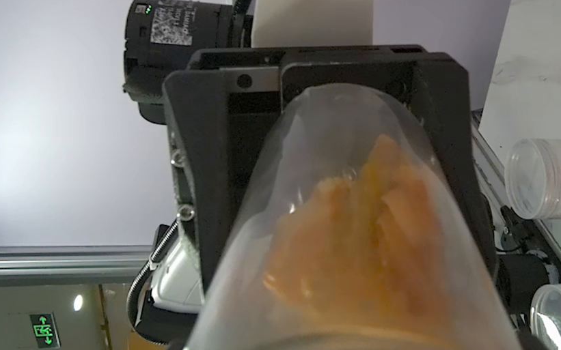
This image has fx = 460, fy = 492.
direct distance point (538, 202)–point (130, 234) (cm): 71.9
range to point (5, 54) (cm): 70.8
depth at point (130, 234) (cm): 89.5
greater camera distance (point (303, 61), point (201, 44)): point (201, 44)
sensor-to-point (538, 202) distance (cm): 35.7
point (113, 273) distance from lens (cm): 90.1
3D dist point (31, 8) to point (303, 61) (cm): 63.3
